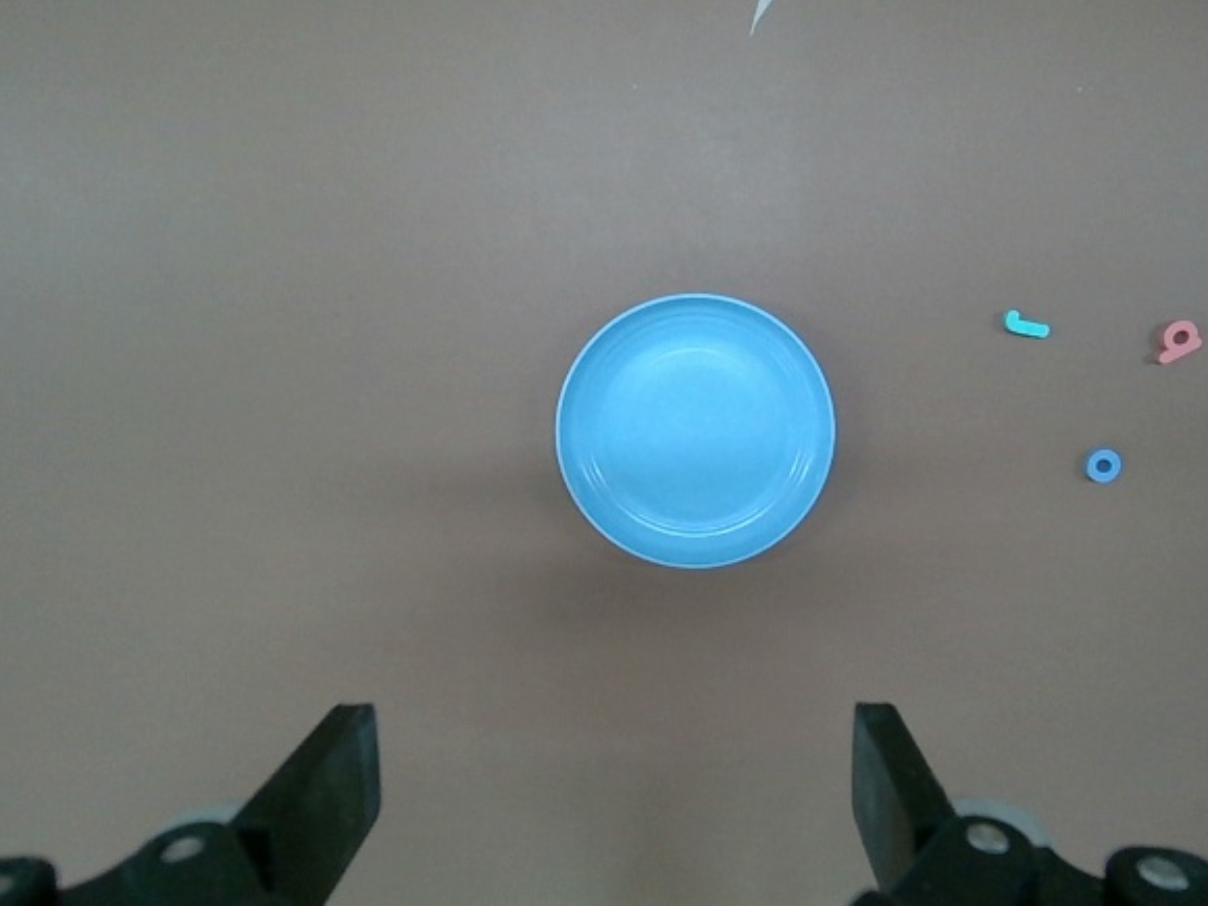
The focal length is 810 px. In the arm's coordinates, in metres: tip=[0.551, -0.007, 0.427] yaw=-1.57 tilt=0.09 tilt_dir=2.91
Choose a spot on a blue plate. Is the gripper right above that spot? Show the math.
Blue plate: at (696, 407)
Going straight down, the gripper lands at: (667, 395)
Error right in the image ≈ 0.021 m
Error up in the image ≈ -0.009 m
Image right, in the arm's axes = (cos(yaw), sin(yaw)) = (cos(-1.57), sin(-1.57)) = (0.001, -1.000)
Image up, in the arm's axes = (-sin(yaw), cos(yaw)) = (1.000, 0.001)
Move = error right * image right + error up * image up = 0.021 * (0.001, -1.000) + (-0.009) * (1.000, 0.001) = (-0.009, -0.021) m
Target = tip + move = (0.551, -0.007) + (-0.009, -0.021) = (0.542, -0.028) m
Length of the move = sqrt((-0.009)^2 + (-0.021)^2) = 0.023 m
Lined up (within 0.02 m)? 0.023 >= 0.02, so no
